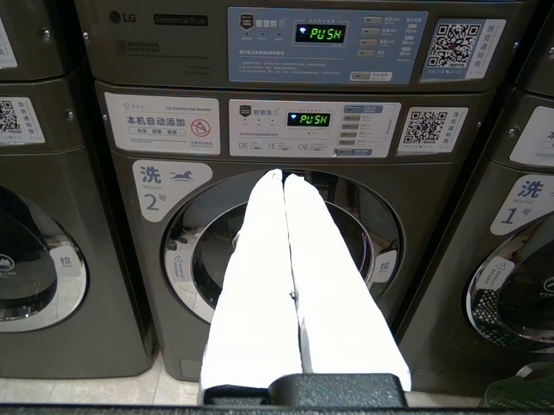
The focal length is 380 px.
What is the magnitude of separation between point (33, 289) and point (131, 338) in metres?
0.31

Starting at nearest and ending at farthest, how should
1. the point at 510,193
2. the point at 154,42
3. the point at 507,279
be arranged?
the point at 154,42 < the point at 510,193 < the point at 507,279

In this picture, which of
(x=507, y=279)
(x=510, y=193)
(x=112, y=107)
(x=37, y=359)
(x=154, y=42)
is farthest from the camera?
(x=37, y=359)

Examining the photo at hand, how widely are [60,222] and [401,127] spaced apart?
2.274ft

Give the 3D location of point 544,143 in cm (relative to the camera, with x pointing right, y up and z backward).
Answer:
(45.4, 10.8, -68.2)

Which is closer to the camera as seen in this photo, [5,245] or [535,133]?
[535,133]

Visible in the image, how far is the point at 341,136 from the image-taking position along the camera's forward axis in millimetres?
659

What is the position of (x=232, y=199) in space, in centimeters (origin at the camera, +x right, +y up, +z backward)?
(-8.8, 1.5, -74.4)

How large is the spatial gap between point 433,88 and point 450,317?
624mm

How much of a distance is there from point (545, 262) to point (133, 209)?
883 mm

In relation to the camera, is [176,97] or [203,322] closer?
[176,97]

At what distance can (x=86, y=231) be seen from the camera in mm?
796

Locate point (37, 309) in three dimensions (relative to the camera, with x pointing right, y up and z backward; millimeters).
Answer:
(-615, -263, -928)

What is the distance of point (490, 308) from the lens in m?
0.95

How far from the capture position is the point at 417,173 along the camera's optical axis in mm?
732

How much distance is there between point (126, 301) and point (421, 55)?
2.851 ft

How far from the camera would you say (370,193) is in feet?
2.48

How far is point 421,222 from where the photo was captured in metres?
0.82

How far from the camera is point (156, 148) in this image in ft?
2.16

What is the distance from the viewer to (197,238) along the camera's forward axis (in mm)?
805

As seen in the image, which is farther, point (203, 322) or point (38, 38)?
point (203, 322)

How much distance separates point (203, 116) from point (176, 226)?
264mm

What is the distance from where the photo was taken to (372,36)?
55.8 centimetres
